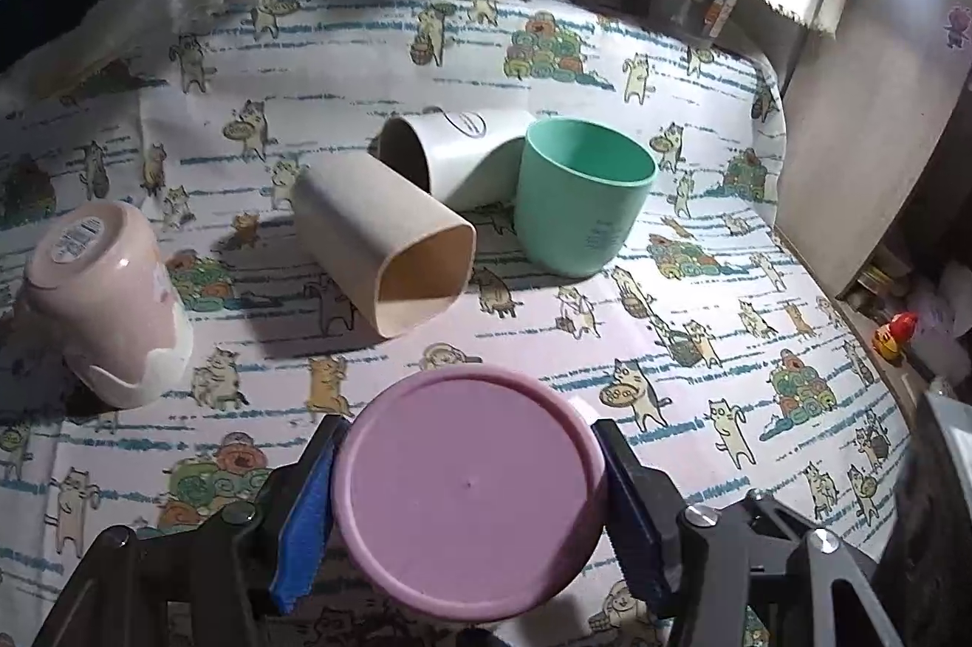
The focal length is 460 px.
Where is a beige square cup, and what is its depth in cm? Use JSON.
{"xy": [395, 249], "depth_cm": 21.6}
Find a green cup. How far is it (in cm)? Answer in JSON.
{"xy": [584, 182], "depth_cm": 25.0}
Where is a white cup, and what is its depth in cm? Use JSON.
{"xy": [461, 156], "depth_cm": 29.0}
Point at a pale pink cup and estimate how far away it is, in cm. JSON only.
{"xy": [96, 276], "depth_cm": 15.2}
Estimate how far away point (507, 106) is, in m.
0.364
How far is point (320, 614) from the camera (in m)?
0.158
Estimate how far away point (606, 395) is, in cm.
25.5
